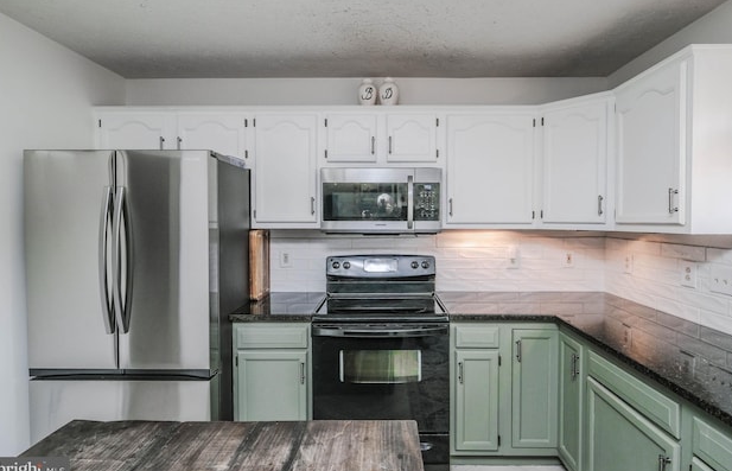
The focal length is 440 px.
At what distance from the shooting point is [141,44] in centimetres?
253

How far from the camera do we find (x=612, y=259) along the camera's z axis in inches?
118

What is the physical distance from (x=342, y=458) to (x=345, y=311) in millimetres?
1479

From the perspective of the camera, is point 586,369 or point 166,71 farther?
point 166,71

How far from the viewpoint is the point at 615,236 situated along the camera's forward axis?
2957 millimetres

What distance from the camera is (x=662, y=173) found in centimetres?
190

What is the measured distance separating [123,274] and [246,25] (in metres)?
1.39

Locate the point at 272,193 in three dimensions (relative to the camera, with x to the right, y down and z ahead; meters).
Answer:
(-0.60, -0.26, 2.82)

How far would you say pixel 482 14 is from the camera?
2.14 metres

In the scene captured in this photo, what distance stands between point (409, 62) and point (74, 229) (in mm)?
2099

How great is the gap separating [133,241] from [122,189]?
259 millimetres

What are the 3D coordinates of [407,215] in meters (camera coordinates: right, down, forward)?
(0.26, -0.12, 2.70)

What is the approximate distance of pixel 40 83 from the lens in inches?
93.0

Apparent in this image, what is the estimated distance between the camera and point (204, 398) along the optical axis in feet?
7.31

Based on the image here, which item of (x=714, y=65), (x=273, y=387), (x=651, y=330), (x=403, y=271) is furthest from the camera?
(x=403, y=271)

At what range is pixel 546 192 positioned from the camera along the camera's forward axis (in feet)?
8.87

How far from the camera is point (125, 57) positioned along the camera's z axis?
2.74 metres

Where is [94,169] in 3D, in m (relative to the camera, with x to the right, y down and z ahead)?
(-1.33, -0.32, 2.18)

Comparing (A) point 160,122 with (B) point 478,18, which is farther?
(A) point 160,122

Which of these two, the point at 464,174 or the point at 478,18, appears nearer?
the point at 478,18

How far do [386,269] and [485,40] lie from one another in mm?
1503

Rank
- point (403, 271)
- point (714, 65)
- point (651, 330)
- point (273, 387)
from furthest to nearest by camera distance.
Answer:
1. point (403, 271)
2. point (273, 387)
3. point (651, 330)
4. point (714, 65)

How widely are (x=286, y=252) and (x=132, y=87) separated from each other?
160cm
